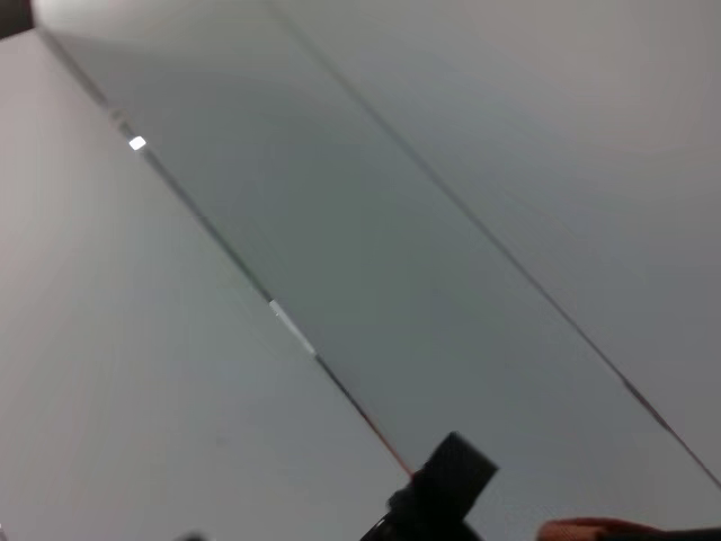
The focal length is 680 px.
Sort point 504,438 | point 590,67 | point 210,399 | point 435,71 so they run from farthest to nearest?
point 210,399, point 504,438, point 435,71, point 590,67

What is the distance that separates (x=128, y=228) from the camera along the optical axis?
3.014 feet

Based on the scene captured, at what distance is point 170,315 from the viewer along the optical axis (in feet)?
2.894

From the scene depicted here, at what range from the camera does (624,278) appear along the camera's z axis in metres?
0.540

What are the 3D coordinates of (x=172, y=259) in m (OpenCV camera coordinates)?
(-0.261, -0.017, 0.915)

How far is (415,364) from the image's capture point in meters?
0.777

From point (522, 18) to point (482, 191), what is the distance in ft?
0.502

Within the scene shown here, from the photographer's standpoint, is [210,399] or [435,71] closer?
[435,71]

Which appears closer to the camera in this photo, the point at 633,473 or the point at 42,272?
the point at 633,473

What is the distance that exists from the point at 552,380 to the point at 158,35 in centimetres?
61.2

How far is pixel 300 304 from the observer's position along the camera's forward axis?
891 mm

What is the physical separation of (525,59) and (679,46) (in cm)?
11.2

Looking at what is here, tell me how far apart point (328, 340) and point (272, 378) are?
0.286 ft

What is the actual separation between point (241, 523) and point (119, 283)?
0.337m

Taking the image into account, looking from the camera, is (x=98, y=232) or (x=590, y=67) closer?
(x=590, y=67)

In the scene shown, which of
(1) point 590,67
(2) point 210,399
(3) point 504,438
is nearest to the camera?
(1) point 590,67

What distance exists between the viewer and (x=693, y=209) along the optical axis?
0.476 meters

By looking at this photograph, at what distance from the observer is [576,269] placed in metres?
0.567

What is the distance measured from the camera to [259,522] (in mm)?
808

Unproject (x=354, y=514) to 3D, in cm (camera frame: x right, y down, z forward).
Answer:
(-1.7, 29.8, 84.3)

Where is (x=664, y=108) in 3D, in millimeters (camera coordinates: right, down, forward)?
(195, -108, 453)

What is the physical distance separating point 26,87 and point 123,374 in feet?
1.489

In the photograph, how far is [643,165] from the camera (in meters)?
0.484
